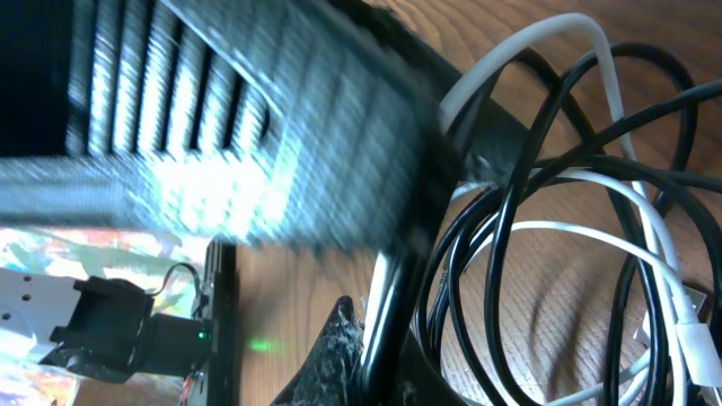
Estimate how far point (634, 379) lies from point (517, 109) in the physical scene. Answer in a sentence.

The actual distance between point (517, 109) and point (634, 379) is close to 0.157 m.

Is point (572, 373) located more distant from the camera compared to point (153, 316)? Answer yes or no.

no

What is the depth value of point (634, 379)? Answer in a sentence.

The camera sees point (634, 379) at a depth of 0.135 m.

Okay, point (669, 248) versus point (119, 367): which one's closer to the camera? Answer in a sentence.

In the depth comparison of point (669, 248) and point (119, 367), the closer one is point (669, 248).

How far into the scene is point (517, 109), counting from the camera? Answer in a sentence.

From the viewpoint of this photo, point (517, 109) is 0.231 m away.

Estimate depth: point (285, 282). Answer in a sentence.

The camera sees point (285, 282) at a depth of 0.382 m.

